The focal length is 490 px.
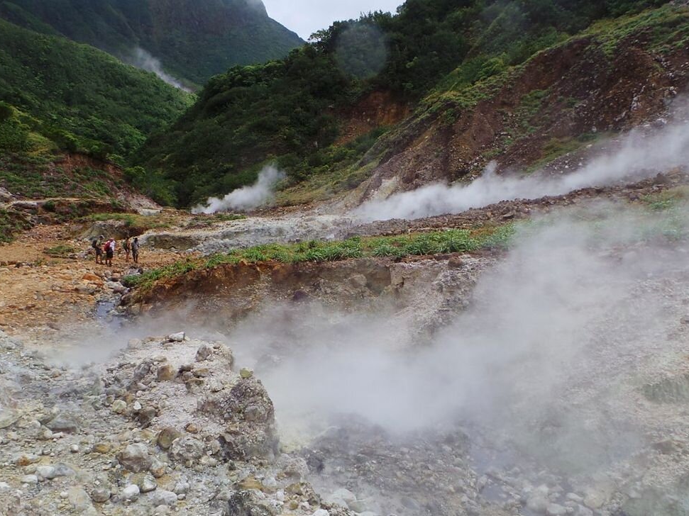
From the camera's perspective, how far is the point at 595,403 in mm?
6088

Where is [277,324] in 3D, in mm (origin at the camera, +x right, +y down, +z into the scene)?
(-1279, 1254, 9150)

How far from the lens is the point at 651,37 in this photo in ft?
57.8

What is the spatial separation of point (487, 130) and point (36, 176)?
21.7 metres

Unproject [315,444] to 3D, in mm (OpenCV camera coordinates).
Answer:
(-368, 2348, 6096)

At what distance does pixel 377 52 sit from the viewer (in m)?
34.7

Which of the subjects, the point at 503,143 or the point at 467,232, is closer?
the point at 467,232

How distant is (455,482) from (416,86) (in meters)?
28.9

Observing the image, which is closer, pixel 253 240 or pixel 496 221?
pixel 496 221

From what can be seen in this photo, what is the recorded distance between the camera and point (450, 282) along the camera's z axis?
894cm

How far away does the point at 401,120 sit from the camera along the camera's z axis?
99.9 ft

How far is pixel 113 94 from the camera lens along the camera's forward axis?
5425 centimetres

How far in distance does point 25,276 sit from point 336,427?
9.35m

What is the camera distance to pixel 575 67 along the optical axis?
1920 cm

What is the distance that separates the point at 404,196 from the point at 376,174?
3.29 m

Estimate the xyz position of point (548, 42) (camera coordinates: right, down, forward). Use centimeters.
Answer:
(907, -962, 2210)

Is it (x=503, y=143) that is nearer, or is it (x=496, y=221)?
(x=496, y=221)

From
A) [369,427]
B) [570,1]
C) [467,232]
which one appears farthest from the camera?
[570,1]

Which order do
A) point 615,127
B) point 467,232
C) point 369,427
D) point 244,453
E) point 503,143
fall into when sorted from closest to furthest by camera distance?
point 244,453 → point 369,427 → point 467,232 → point 615,127 → point 503,143

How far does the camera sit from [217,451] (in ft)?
17.5

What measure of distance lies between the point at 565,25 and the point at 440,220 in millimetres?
15461

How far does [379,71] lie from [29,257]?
26.2m

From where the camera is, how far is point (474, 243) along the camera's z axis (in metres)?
10.2
